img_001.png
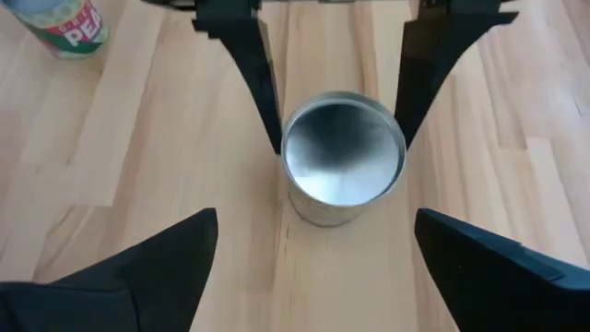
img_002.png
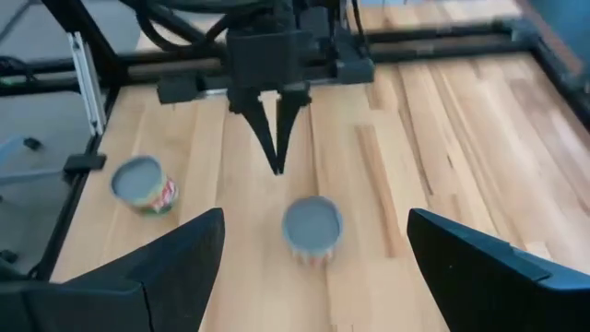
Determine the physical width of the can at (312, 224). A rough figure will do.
About 0.06m

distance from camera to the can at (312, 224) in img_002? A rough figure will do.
About 0.32m

